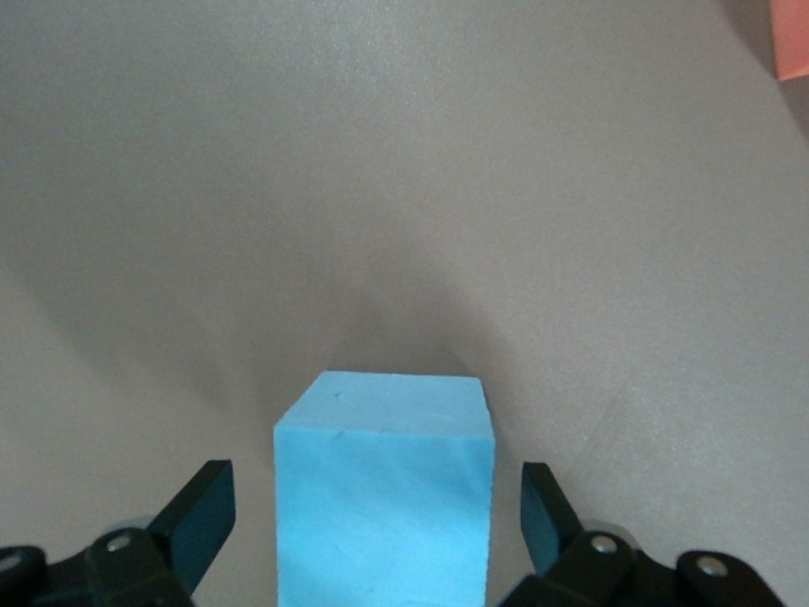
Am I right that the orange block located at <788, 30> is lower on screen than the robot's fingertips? No.
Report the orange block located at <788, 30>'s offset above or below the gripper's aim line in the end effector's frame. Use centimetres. Shift 15.3 centimeters up to line up.
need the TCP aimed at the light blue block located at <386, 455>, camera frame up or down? Up from the camera's view.
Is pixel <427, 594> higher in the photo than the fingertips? No.
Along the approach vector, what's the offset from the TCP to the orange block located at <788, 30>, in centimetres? I'd say 0.9 centimeters.
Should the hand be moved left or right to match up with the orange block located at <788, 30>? Right for the orange block located at <788, 30>.
